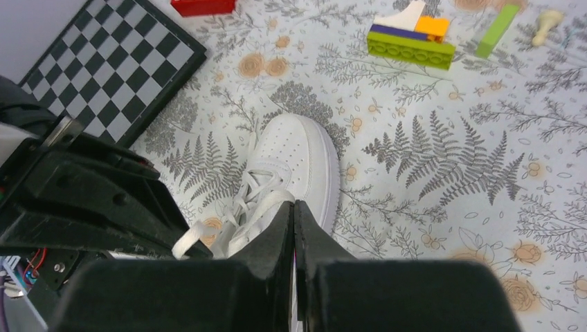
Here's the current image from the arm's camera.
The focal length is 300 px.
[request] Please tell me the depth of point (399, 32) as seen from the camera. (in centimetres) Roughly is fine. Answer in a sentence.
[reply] In this image, the depth of point (399, 32) is roughly 33cm.
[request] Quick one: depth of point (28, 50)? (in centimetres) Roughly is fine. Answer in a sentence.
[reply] The range from the camera to point (28, 50) is 59cm.
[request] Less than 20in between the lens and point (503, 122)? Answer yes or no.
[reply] Yes.
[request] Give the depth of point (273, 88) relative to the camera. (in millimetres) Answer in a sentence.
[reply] Looking through the camera, point (273, 88) is about 406mm away.
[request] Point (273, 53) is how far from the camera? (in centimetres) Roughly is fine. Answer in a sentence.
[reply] The depth of point (273, 53) is 42cm.
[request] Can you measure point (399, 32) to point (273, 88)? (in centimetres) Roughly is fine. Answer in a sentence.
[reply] Going straight from point (399, 32) to point (273, 88) covers 17cm.
